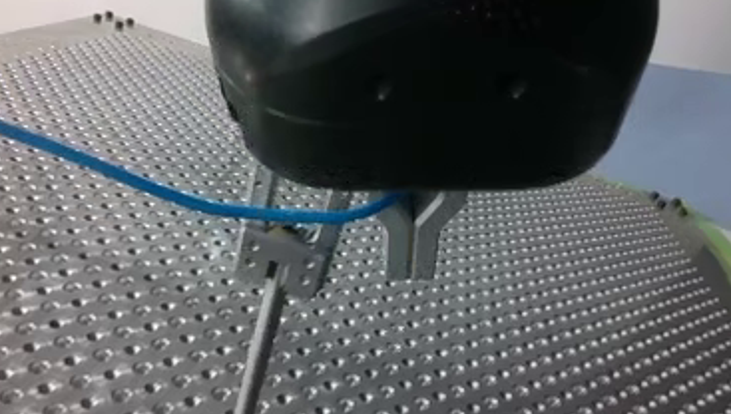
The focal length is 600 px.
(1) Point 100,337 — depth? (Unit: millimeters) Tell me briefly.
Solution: Point 100,337 appears at a camera distance of 306 mm.
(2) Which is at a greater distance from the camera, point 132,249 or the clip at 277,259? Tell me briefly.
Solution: As for point 132,249 and the clip at 277,259, the farther away is point 132,249.
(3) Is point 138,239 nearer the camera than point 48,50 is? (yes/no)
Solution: Yes.
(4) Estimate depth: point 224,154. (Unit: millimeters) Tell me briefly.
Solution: The estimated depth of point 224,154 from the camera is 542 mm.
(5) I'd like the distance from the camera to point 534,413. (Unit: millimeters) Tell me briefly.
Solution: In camera coordinates, point 534,413 has a depth of 345 mm.
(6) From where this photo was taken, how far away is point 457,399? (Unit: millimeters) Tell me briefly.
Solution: Relative to the camera, point 457,399 sits at a depth of 338 mm.
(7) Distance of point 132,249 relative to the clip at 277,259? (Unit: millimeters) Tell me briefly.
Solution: The Euclidean distance from the clip at 277,259 to point 132,249 measures 215 mm.
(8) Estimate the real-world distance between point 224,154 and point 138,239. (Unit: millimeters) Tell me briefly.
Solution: The vector from point 224,154 to point 138,239 has a length of 169 mm.
